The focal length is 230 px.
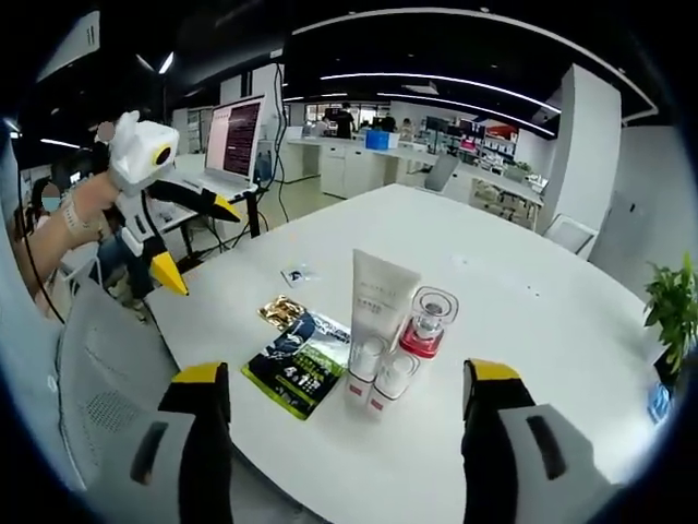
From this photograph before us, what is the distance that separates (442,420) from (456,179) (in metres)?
2.235

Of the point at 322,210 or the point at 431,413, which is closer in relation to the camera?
the point at 431,413

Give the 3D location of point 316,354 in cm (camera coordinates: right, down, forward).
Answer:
(-4.1, 12.8, 30.0)

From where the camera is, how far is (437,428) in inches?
8.27

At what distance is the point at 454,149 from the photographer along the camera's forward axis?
4206 mm

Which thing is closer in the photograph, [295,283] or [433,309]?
[433,309]

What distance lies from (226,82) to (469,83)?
4.867 metres

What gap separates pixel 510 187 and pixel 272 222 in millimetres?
2587

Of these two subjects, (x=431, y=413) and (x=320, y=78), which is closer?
(x=431, y=413)

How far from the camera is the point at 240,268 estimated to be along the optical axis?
1.508 feet

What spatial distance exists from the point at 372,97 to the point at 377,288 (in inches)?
245.37

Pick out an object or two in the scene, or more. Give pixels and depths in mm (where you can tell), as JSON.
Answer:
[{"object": "grey mesh chair", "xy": [93, 371]}, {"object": "monitor", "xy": [235, 137], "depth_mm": 501}, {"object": "white tube", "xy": [376, 308], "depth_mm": 194}]

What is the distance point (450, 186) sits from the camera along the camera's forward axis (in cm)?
202.6

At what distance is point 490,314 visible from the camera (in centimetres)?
37.8

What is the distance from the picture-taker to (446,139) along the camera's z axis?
4244 mm

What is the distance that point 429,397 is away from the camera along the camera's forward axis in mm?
248

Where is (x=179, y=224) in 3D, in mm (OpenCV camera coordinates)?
(-353, -79, 388)

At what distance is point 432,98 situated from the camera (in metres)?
4.453
